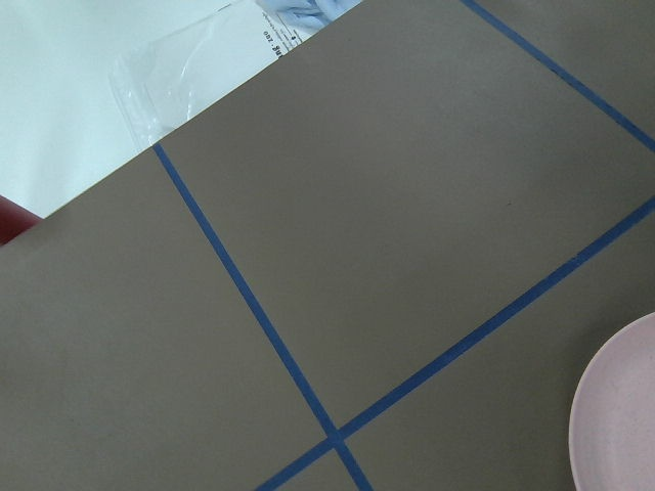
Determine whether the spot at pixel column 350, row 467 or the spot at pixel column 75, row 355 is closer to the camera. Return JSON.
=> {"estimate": "spot at pixel column 350, row 467"}
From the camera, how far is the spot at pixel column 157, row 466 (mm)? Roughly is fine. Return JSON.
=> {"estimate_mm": 398}
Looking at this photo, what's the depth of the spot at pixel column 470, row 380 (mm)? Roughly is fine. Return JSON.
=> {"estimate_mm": 391}
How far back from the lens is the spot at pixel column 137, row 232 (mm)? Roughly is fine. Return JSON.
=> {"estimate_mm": 482}
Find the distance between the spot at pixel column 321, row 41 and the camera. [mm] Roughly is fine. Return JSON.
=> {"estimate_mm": 541}
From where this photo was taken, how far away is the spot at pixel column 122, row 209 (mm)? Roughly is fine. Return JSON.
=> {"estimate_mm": 495}
